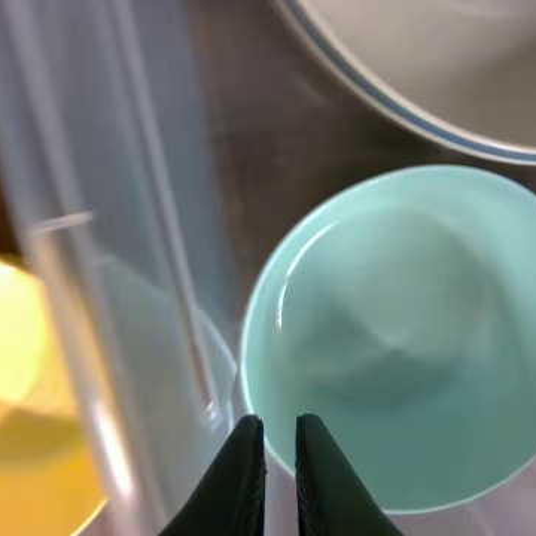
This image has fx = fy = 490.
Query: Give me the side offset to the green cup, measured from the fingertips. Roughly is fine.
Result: Right by 6 centimeters.
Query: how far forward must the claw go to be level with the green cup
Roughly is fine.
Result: 11 centimeters.
